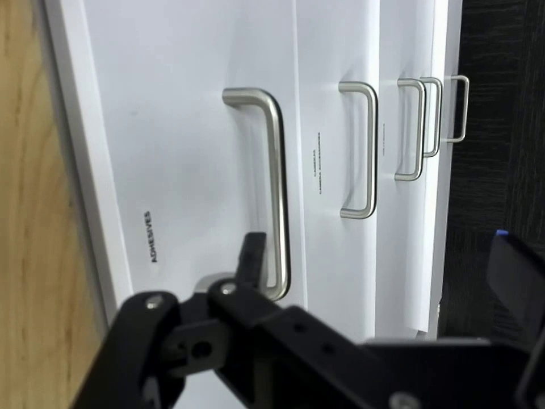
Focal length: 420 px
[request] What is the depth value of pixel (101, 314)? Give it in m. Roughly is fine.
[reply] 0.15 m
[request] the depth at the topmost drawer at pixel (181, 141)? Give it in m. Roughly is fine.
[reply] 0.18 m
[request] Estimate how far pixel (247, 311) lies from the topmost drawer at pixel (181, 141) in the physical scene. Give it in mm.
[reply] 95 mm
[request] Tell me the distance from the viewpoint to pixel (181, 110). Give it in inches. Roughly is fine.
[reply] 7 in
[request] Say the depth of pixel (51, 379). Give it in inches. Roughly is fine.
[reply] 5 in
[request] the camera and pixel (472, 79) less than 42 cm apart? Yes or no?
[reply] no
